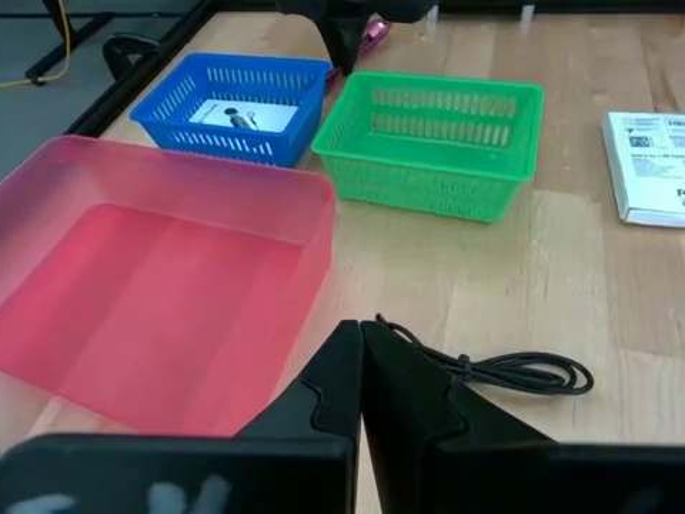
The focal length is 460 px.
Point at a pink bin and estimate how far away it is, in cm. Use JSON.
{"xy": [119, 283], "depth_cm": 35.7}
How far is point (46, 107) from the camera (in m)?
2.349
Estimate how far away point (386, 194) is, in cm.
35.4
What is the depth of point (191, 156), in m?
0.353
